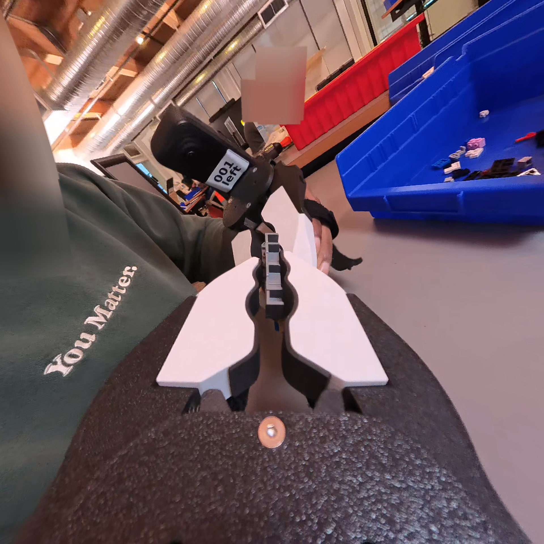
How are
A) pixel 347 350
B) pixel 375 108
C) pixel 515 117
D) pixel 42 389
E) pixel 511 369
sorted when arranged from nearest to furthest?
pixel 347 350
pixel 511 369
pixel 42 389
pixel 515 117
pixel 375 108

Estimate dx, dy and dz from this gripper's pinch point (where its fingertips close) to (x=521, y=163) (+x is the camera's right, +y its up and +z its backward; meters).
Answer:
(0.254, 0.103, -0.088)

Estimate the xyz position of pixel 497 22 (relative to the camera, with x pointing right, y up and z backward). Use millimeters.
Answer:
(368, 407, -373)

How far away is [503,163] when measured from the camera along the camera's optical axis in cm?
24.7

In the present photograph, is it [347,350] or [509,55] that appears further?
[509,55]

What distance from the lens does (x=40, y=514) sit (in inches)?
1.65

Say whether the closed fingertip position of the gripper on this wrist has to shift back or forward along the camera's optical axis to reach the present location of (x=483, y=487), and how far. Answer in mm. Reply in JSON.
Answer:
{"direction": "back", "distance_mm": 99}

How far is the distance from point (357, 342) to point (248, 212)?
160 millimetres

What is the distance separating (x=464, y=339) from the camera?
158 mm

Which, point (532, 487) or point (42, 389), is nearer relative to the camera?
point (532, 487)

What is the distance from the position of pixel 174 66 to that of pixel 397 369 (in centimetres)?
640.8

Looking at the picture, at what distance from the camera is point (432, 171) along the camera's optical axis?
12.91 inches

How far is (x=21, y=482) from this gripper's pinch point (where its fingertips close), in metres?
0.21

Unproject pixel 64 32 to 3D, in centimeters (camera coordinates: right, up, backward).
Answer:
(-275.6, 317.7, -302.7)

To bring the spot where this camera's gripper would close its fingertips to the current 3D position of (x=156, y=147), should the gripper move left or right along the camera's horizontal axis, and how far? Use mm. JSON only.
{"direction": "left", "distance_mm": 90}

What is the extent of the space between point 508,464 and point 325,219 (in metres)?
0.17

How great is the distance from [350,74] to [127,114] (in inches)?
230.58

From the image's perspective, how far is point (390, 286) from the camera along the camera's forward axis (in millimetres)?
227

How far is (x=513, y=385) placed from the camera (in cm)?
12.8

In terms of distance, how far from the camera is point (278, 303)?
0.11m

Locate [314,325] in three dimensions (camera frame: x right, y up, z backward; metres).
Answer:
(0.015, -0.019, -0.081)

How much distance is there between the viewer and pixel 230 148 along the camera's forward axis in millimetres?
203

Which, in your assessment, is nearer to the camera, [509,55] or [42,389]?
[42,389]

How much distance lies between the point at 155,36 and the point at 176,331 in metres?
6.11

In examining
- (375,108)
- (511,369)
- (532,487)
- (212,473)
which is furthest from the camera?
(375,108)

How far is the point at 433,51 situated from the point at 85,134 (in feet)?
21.25

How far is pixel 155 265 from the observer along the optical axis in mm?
317
